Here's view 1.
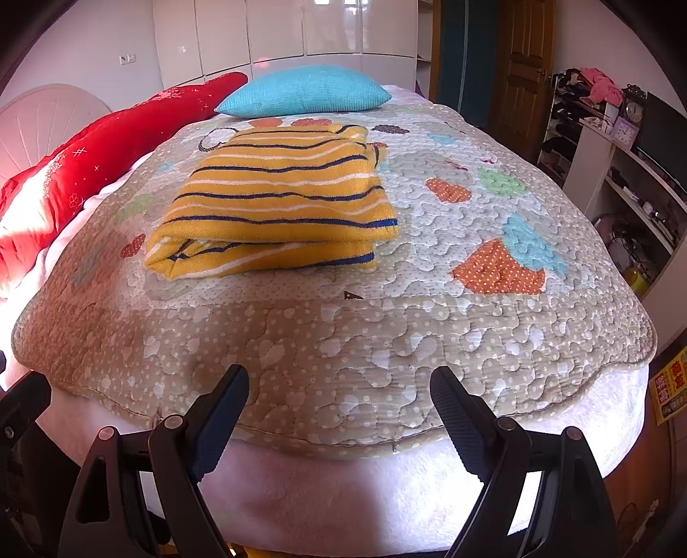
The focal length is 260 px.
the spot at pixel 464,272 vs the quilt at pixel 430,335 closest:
the quilt at pixel 430,335
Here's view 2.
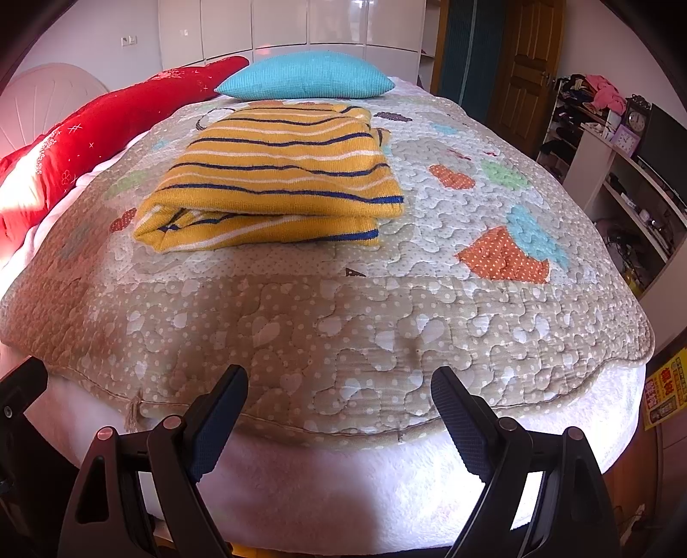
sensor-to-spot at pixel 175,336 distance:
0.138 metres
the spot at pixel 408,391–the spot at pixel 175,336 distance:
0.140 metres
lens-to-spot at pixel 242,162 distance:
0.196 metres
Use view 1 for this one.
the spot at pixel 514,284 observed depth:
0.187 metres
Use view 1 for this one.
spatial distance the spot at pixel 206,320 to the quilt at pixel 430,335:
0.156 metres
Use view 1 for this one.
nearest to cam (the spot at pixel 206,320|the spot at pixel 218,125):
the spot at pixel 206,320
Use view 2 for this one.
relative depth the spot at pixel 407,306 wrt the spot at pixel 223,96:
-0.592 metres
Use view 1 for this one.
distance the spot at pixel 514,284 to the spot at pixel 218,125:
0.762 metres
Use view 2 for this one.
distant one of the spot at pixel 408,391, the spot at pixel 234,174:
the spot at pixel 234,174
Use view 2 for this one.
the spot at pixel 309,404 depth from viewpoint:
0.124 metres
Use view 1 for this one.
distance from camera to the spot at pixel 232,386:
0.096 metres
